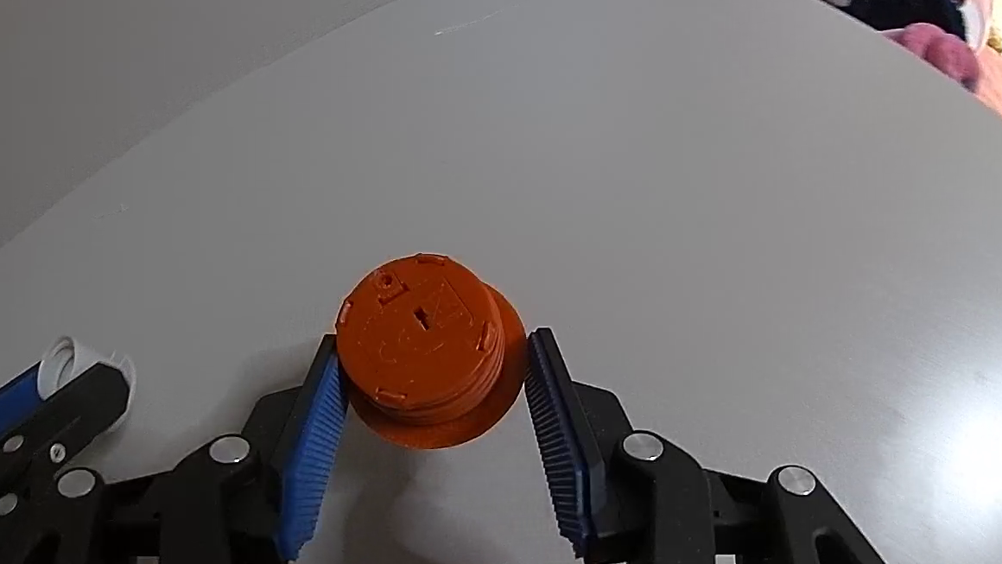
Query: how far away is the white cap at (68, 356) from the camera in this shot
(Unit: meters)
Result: The white cap at (68, 356) sits about 0.143 m away.
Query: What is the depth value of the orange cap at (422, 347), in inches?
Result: Its depth is about 4.1 in.
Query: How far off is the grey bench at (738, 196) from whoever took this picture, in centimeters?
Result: The camera is 18.3 cm from the grey bench at (738, 196).
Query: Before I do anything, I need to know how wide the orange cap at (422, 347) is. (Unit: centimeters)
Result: About 4.1 cm, judging by the image.
